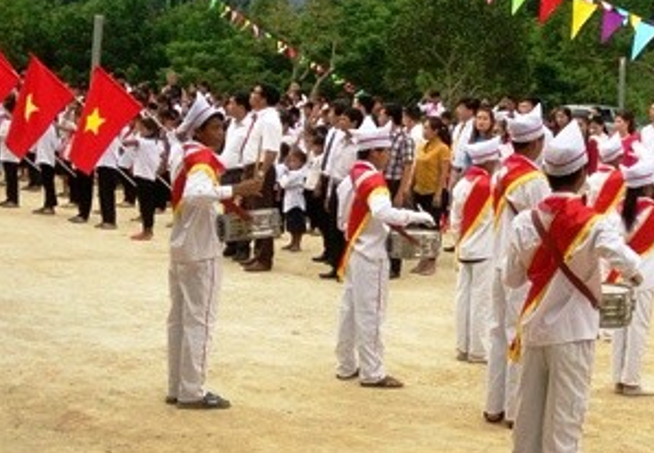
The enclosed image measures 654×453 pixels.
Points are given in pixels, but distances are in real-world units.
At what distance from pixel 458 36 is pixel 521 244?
31132 mm

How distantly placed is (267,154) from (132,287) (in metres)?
2.25

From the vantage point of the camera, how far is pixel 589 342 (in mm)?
6064

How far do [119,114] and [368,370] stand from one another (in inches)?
295

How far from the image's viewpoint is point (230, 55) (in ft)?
135

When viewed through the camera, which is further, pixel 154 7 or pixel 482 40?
pixel 154 7

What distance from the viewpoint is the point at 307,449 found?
716 centimetres

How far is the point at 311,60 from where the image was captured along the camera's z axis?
39.5m

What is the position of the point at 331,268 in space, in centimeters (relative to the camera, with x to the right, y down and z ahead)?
(5, 42, 1389)

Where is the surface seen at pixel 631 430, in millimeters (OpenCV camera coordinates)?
(1804, 1205, 8038)

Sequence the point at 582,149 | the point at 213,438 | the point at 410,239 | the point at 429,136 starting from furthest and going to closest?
the point at 429,136, the point at 410,239, the point at 213,438, the point at 582,149

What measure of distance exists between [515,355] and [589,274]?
0.54 metres

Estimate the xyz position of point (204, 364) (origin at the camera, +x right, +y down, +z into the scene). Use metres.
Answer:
(-0.71, 0.80, 7.92)

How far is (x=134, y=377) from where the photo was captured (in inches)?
339

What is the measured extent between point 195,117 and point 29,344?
7.88 feet

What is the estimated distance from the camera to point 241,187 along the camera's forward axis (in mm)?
8233

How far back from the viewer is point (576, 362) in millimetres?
6021

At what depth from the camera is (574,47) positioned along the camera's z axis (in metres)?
39.5

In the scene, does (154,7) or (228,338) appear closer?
(228,338)

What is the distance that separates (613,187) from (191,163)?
3183 millimetres

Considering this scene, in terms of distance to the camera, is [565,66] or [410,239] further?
[565,66]

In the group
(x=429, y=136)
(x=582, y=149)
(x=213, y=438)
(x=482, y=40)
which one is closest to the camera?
(x=582, y=149)

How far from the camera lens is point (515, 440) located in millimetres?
6121
